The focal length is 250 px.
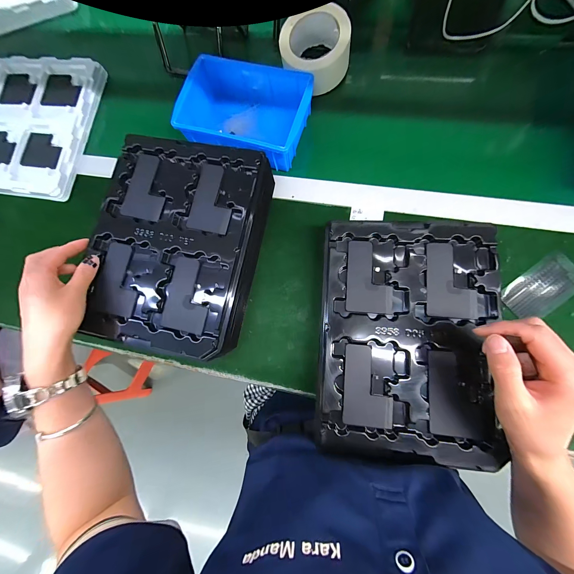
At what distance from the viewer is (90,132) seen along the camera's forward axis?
0.479 metres

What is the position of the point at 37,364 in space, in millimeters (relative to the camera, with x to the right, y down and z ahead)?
(-267, 82, 265)

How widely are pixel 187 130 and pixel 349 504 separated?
514 millimetres

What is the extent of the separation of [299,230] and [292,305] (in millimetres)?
121

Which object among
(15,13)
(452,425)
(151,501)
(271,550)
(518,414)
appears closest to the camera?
(271,550)

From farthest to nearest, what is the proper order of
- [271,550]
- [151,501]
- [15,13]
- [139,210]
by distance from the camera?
[151,501] > [15,13] > [139,210] > [271,550]

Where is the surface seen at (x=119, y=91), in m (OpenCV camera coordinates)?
(-0.344, -0.403, 0.509)

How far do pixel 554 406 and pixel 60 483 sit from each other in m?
0.485

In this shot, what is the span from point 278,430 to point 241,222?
321 millimetres

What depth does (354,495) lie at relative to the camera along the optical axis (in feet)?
0.690

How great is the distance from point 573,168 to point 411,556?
54.4 cm

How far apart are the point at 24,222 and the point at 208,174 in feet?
1.320

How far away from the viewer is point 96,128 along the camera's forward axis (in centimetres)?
49.4

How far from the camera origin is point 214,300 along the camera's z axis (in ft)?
1.047

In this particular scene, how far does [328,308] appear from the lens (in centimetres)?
32.3

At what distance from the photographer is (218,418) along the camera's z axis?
1140 millimetres

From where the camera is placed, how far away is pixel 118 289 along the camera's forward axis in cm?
33.8

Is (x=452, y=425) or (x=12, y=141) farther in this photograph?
(x=12, y=141)

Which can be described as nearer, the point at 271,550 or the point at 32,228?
the point at 271,550

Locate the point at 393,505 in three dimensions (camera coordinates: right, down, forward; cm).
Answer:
(8.9, 18.3, 20.7)

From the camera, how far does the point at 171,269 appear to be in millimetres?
333

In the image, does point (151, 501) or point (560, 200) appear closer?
point (560, 200)

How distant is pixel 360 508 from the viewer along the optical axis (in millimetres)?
202
